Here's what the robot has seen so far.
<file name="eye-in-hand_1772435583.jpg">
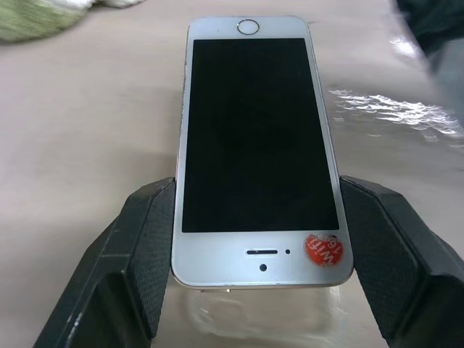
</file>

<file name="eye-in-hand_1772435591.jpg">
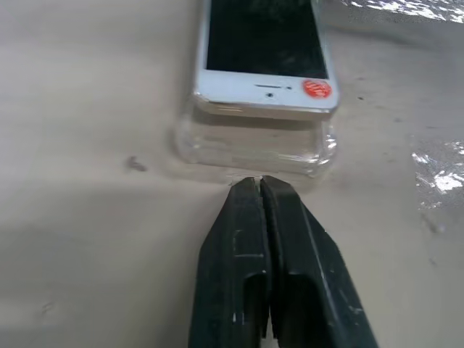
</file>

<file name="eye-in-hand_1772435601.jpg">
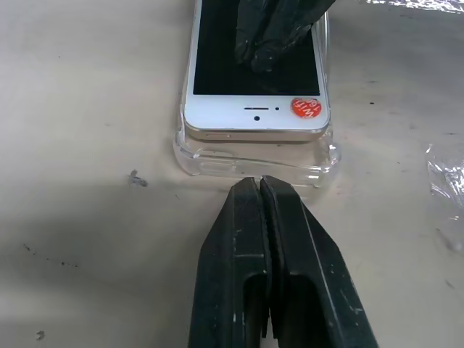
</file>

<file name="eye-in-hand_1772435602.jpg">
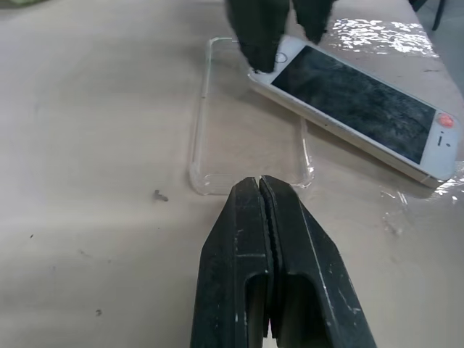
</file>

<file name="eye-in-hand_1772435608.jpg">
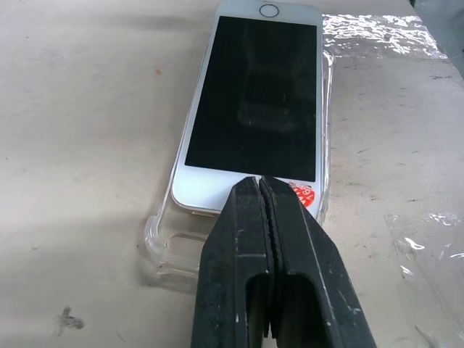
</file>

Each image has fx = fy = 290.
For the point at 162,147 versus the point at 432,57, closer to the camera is the point at 162,147.
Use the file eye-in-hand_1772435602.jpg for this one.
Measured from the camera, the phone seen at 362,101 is 16cm away.
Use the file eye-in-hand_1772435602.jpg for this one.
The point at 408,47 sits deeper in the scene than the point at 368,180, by 7cm.
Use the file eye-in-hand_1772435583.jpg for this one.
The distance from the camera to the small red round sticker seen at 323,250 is 9cm.
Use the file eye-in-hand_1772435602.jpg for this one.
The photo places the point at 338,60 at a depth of 18cm.
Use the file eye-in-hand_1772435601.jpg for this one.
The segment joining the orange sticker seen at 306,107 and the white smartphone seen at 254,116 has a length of 2cm.
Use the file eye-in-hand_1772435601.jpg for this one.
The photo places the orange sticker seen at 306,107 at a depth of 11cm.
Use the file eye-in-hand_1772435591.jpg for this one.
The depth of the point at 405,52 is 15cm.
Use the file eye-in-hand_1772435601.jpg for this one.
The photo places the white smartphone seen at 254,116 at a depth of 11cm.
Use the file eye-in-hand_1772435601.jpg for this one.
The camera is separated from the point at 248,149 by 11cm.
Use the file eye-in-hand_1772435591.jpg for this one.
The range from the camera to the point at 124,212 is 10cm.
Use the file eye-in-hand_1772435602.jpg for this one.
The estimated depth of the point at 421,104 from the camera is 17cm.
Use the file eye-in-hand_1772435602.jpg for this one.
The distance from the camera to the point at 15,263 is 12cm.
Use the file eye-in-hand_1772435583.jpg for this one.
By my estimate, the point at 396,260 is 7cm from the camera.
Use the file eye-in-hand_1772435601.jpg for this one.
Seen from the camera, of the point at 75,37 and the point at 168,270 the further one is the point at 75,37.
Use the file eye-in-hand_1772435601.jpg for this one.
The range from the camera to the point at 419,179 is 11cm.
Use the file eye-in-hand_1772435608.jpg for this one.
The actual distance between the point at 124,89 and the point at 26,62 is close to 6cm.
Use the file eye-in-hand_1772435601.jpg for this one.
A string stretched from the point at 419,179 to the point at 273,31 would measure 8cm.
